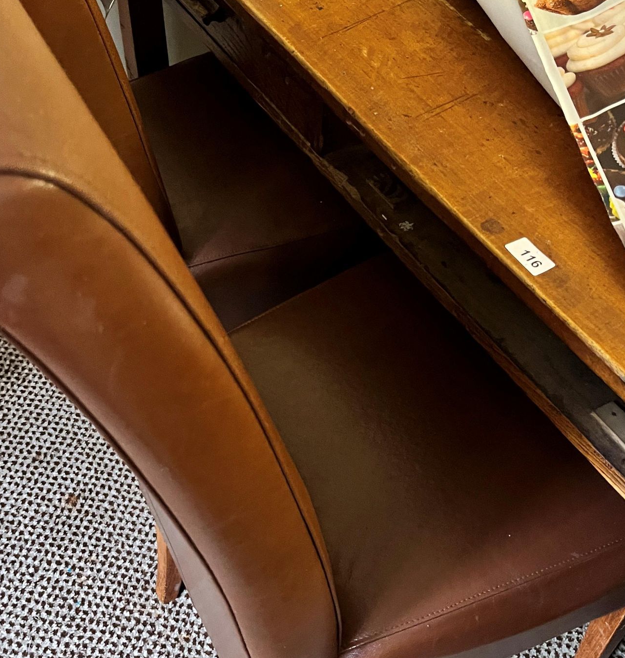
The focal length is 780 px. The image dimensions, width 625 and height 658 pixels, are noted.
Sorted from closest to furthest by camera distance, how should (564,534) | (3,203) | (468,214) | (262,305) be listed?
(3,203) < (468,214) < (564,534) < (262,305)

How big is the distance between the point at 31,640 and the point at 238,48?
79cm

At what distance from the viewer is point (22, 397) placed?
4.22ft

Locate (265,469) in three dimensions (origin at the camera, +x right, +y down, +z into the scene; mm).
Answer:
(-24, 73, 398)

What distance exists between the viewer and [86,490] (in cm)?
117

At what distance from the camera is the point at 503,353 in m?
0.61

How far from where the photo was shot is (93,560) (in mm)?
1102

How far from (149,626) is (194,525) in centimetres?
73

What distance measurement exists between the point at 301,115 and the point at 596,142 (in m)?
0.33

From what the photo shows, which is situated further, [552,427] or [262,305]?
[262,305]

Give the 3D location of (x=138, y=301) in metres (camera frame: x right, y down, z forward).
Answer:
(-0.07, -0.01, 0.30)

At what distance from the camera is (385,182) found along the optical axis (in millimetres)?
737

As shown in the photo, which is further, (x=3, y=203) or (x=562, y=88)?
(x=562, y=88)

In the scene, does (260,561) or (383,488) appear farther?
(383,488)

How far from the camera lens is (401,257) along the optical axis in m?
0.68

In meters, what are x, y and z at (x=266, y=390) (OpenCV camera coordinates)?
(-0.04, 0.06, 0.75)

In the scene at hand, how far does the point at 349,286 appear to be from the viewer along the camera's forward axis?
836 millimetres

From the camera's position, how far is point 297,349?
0.78 m

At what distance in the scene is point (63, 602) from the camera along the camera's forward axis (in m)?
1.06

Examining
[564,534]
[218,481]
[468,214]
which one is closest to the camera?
[218,481]

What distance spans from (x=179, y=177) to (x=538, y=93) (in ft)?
1.55

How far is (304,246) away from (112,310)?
2.02 feet

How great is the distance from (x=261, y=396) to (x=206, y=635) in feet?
1.50
